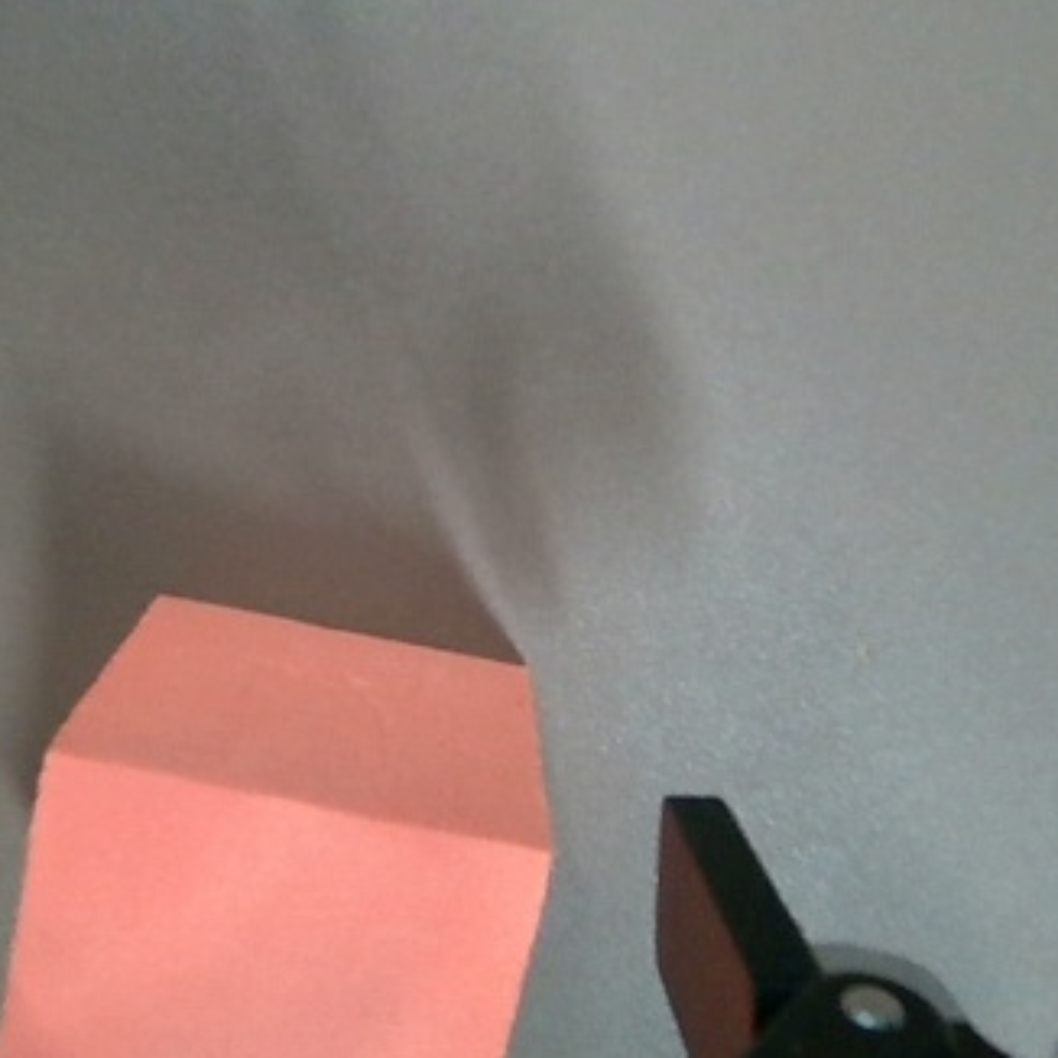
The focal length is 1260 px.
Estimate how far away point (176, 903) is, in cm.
15.0
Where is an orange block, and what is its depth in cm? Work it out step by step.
Location: (280, 890)
Opposite edges: (28, 864), (530, 950)
Span in pixels = √((530 − 28)² + (950 − 864)²) = 509 px
True span ≈ 6.1 cm
Depth = focal length × true span ÷ span in pixels = 1260 × 6.1 ÷ 509 = 15.1 cm
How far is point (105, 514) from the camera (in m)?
0.205
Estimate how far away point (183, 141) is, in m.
0.195
